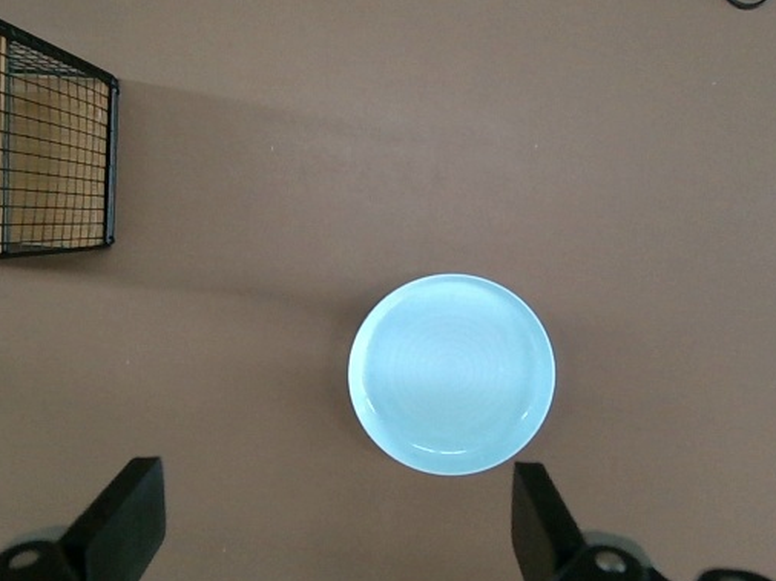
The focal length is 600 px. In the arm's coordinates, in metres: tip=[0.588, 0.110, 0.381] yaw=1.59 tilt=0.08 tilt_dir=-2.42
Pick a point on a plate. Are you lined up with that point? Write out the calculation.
Plate: at (450, 356)
Spot straight below the gripper: (391, 304)
Error right in the picture ≈ 0.053 m
Error up in the picture ≈ -0.050 m
Picture right, in the arm's axes = (cos(yaw), sin(yaw)) = (cos(1.59), sin(1.59)) = (-0.019, 1.000)
Picture up, in the arm's axes = (-sin(yaw), cos(yaw)) = (-1.000, -0.019)
Move = error right × picture right + error up × picture up = 0.053 × (-0.019, 1.000) + (-0.050) × (-1.000, -0.019) = (0.049, 0.054) m
Target = tip + move = (0.588, 0.110) + (0.049, 0.054) = (0.637, 0.164) m
Length of the move = √(0.049² + 0.054²) = 0.073 m
Lined up (within 0.02 m)? 0.073 ≥ 0.02, so no
